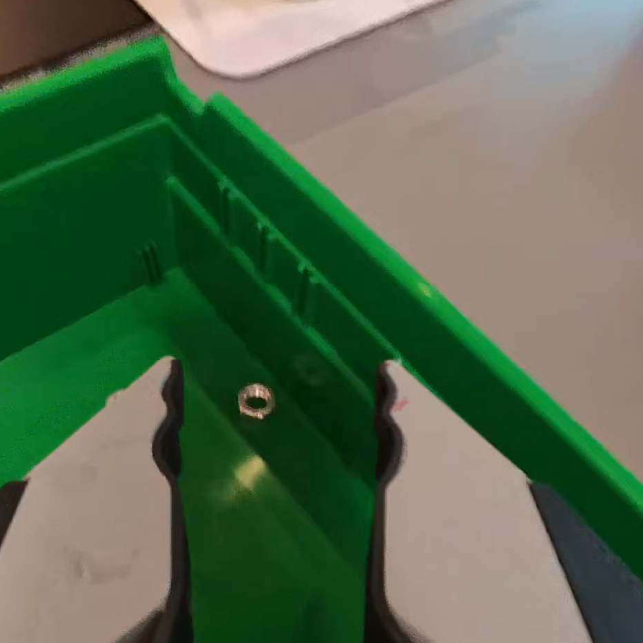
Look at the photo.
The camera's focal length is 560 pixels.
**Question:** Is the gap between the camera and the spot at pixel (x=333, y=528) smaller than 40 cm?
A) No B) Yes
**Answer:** B) Yes

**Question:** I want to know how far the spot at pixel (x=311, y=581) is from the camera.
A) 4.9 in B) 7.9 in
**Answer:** B) 7.9 in

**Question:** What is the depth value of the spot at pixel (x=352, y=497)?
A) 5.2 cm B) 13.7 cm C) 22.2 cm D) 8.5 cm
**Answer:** C) 22.2 cm

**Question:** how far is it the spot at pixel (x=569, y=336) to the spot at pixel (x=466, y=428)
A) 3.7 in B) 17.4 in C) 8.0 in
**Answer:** C) 8.0 in

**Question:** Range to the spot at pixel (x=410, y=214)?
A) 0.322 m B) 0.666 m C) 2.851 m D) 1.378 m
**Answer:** A) 0.322 m

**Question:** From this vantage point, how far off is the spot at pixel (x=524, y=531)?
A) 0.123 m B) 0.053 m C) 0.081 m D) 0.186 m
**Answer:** C) 0.081 m

